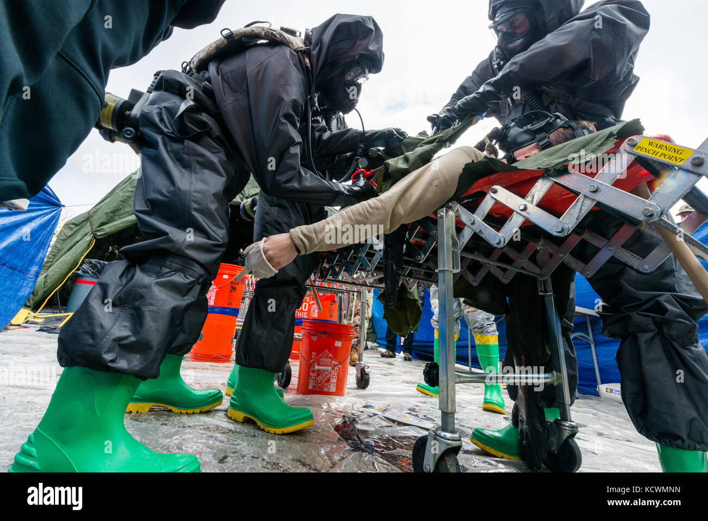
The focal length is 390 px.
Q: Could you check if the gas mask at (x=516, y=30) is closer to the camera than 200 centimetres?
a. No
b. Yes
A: b.
